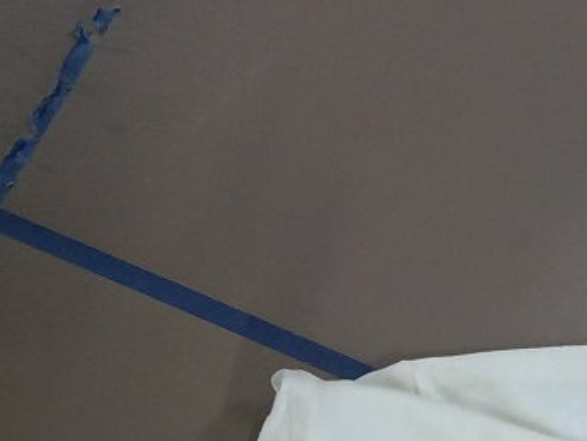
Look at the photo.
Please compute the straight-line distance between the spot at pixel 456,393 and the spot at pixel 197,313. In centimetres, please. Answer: 11.5
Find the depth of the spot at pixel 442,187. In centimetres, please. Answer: 36.6
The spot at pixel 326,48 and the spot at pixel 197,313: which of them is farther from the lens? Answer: spot at pixel 326,48
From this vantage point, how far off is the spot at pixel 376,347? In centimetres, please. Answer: 33.6
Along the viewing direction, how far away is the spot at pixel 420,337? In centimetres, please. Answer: 33.8
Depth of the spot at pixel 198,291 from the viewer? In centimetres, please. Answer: 34.1
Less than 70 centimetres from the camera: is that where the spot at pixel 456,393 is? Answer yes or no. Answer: yes
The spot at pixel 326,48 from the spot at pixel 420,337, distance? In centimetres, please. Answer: 14.7
